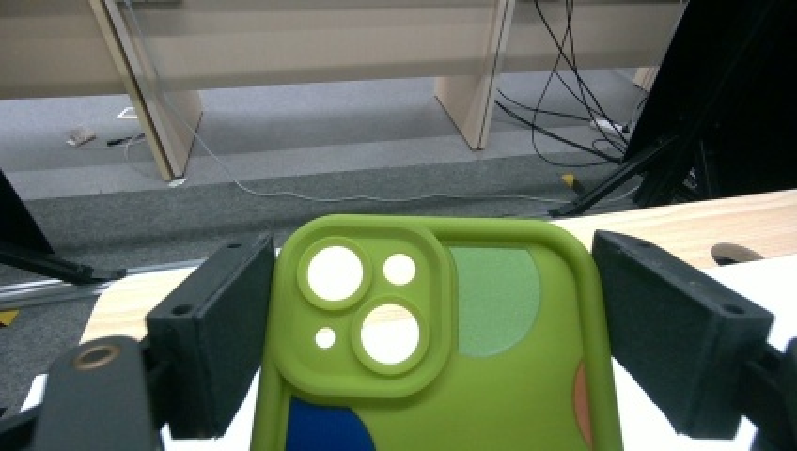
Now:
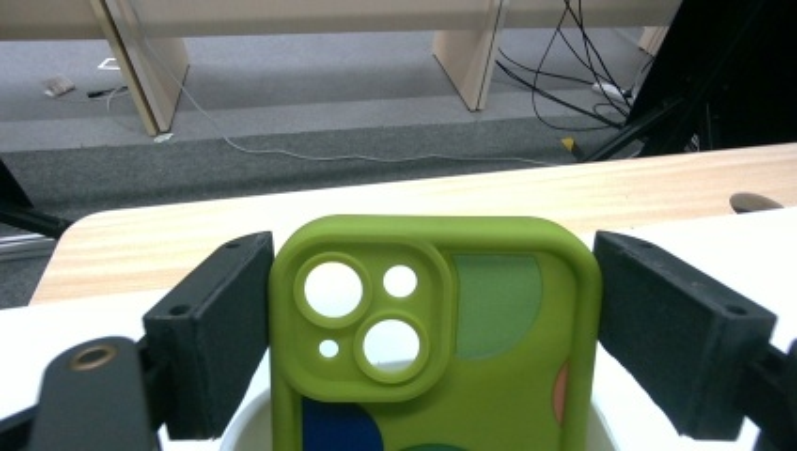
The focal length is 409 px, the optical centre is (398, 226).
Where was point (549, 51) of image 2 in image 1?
[547, 90]
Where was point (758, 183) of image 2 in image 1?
[736, 233]
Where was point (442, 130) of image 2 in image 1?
[445, 169]
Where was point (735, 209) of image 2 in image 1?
[717, 260]
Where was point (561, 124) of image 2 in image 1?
[560, 161]
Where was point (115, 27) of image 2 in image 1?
[136, 83]
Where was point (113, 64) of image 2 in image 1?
[131, 113]
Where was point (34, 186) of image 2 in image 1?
[55, 233]
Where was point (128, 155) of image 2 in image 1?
[144, 200]
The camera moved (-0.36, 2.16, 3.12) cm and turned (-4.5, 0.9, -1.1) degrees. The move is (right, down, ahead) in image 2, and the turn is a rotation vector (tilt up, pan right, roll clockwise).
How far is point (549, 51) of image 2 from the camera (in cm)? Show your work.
In image 1: (547, 90)
Lens distortion: small
Without the rotation = (547, 90) rotated by (4.5, -0.9, 1.1) degrees = (547, 57)
Disparity in y = 57 - 51 = 6 px, too small to triangulate
Depth by eye: about 200.5 cm
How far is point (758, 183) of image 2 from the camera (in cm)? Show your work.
In image 1: (736, 233)
Lens distortion: small
Without the rotation = (736, 233) rotated by (4.5, -0.9, 1.1) degrees = (726, 207)
Disparity in x = 726 - 758 = -32 px
Pixels from centre = 726 - 398 = 328 px
Depth = (focal length * move right - pixels from centre * move ahead) / disparity = (409 * (-0.36) - 328 * 3.12) / (-32) = (-147.24 - 1023.36) / (-32) = -1170.6 / (-32) = 36.6 cm
